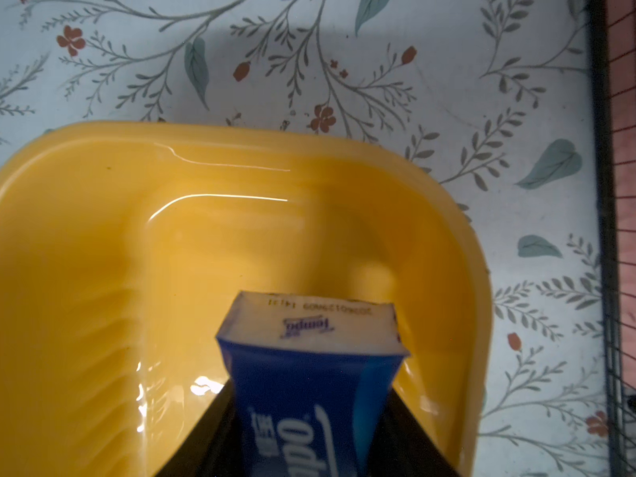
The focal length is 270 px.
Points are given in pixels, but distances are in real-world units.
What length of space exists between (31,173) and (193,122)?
0.250 ft

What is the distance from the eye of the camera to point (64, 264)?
100mm

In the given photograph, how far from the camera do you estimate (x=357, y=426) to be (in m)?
0.066

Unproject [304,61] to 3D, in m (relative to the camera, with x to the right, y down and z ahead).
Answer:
(-0.007, -0.086, 0.137)

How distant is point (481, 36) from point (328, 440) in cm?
17.4

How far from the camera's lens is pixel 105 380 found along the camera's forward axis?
0.125 m

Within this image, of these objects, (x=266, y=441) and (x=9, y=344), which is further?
(x=9, y=344)

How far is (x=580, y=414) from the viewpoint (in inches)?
5.94

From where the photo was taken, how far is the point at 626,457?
14.9 cm

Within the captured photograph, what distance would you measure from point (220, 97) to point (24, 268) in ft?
0.349

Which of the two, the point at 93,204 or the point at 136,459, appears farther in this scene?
the point at 136,459

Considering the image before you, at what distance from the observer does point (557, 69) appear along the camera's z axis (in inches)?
5.23

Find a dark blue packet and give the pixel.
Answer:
[311,371]

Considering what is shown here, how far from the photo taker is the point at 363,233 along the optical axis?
0.137 m

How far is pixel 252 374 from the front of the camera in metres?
0.061

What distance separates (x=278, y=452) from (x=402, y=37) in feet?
0.551

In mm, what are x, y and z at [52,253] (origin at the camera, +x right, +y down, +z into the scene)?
(-97, 5, 95)

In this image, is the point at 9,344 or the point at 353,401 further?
the point at 9,344
